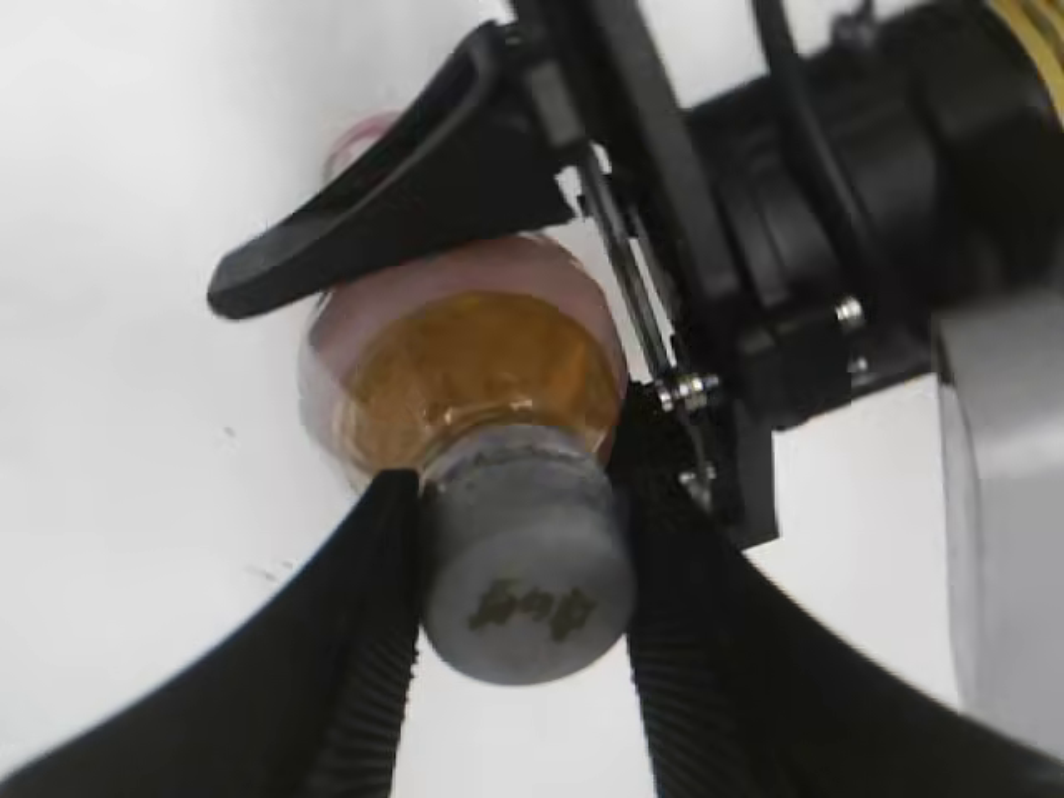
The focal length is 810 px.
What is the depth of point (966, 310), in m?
0.098
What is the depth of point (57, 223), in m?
0.278
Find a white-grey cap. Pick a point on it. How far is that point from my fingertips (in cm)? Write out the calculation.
Where the fingertips would meet: pixel (528, 539), depth ≈ 12.1 cm
White-grey cap: pixel (529, 581), depth ≈ 10.4 cm
Forward = object depth - fingertip depth = 10.4 - 12.1 = -1.7 cm
Right of the fingertips ≈ 0.0 cm
Down from the fingertips ≈ 0.2 cm
Straight-line distance = √(forward² + right² + down²) = √((-1.7)² + 0.0² + 0.2²) = 1.7 cm
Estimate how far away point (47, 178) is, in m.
0.272
